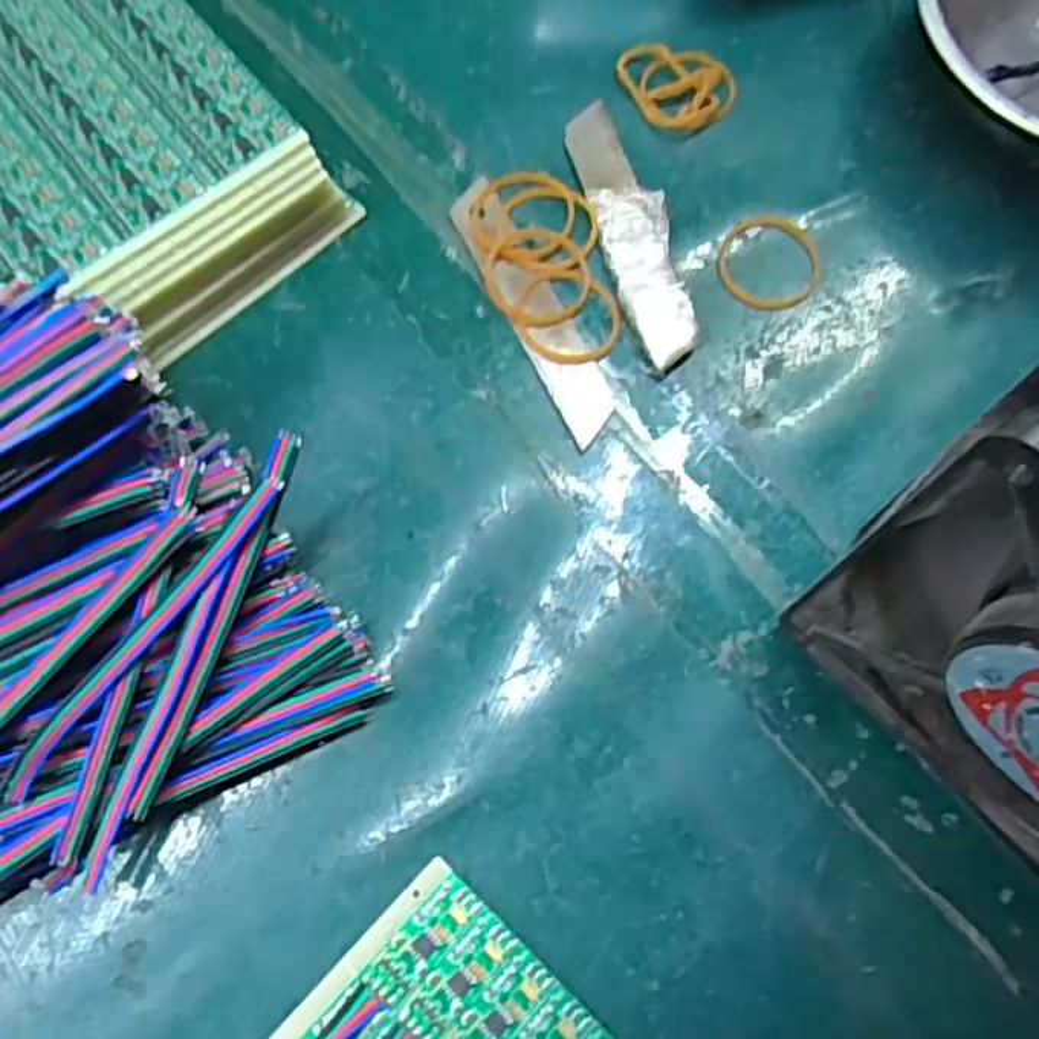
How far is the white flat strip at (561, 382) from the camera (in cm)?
27.4
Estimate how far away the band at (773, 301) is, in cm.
28.1
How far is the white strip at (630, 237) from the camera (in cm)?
28.1
